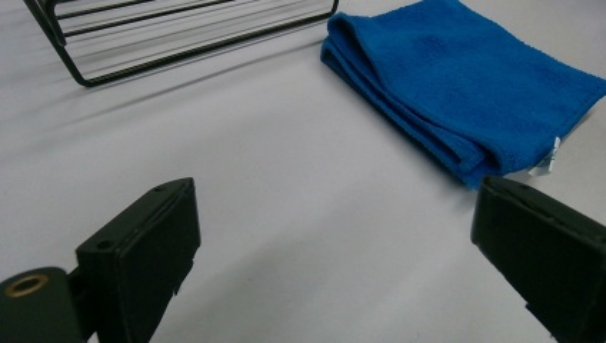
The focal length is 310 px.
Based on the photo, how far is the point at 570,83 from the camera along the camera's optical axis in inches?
8.56

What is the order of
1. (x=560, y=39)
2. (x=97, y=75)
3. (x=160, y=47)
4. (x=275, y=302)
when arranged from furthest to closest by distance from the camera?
(x=560, y=39) → (x=160, y=47) → (x=97, y=75) → (x=275, y=302)

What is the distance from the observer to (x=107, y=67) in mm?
198

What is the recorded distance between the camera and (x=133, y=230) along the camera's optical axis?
6.4cm

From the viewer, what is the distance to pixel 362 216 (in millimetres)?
156

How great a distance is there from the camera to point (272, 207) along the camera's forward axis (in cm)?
15.3

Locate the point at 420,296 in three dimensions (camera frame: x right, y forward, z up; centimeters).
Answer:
(5.2, 13.5, -5.5)

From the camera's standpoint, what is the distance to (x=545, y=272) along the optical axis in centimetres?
7.0

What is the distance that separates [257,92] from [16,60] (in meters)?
0.150

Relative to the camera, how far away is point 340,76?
22.0 cm

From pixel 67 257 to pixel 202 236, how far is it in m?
0.054

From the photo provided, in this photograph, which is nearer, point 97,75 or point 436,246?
point 436,246

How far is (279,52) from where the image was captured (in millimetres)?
229

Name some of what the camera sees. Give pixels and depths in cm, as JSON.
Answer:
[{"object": "small white label", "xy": [546, 162], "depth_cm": 17.7}]

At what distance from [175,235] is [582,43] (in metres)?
0.388

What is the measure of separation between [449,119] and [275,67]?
119 millimetres

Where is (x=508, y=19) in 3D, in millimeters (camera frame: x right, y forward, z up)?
(202, 304, 151)

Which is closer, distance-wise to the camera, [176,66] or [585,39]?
[176,66]
